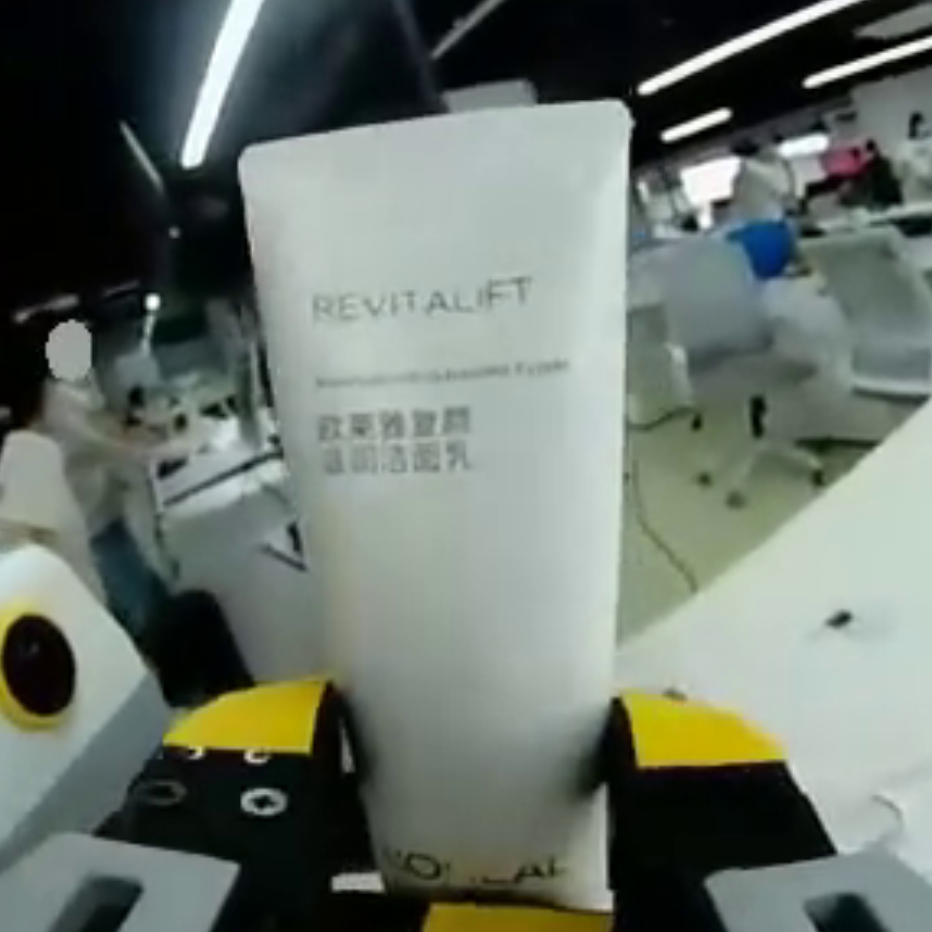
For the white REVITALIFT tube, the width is 4 centimetres.
